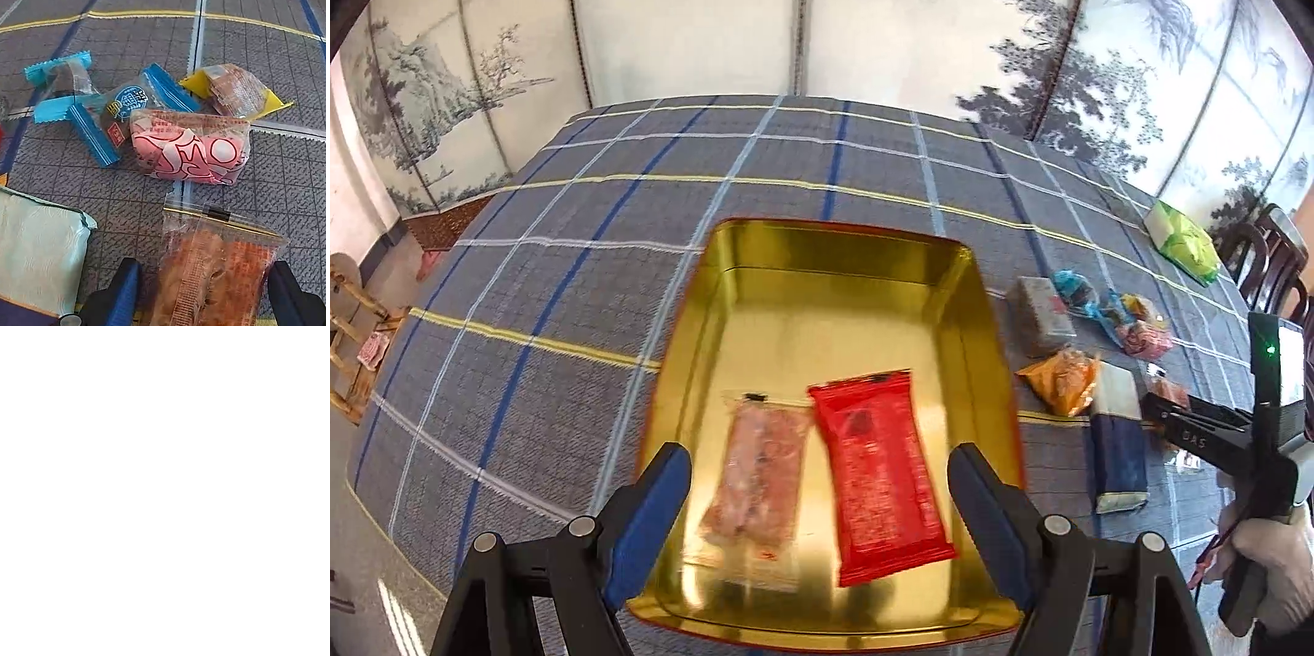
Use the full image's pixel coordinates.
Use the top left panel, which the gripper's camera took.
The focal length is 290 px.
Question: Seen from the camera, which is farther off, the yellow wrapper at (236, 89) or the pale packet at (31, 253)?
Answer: yellow wrapper

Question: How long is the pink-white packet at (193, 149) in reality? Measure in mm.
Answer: 50

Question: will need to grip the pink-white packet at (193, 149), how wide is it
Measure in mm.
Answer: 31

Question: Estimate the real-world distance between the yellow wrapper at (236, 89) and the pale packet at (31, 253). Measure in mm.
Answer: 128

